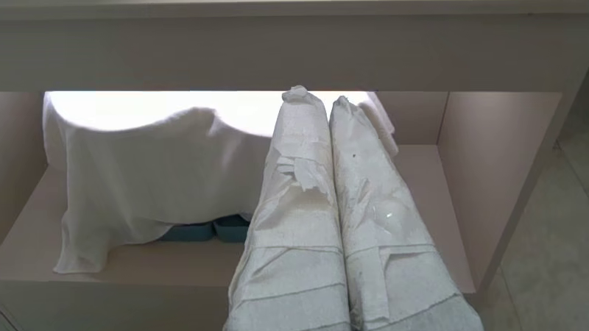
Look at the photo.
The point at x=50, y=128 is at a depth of 76 centimetres.
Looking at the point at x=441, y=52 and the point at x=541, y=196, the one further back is the point at x=541, y=196.
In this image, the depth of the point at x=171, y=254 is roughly 83 centimetres.
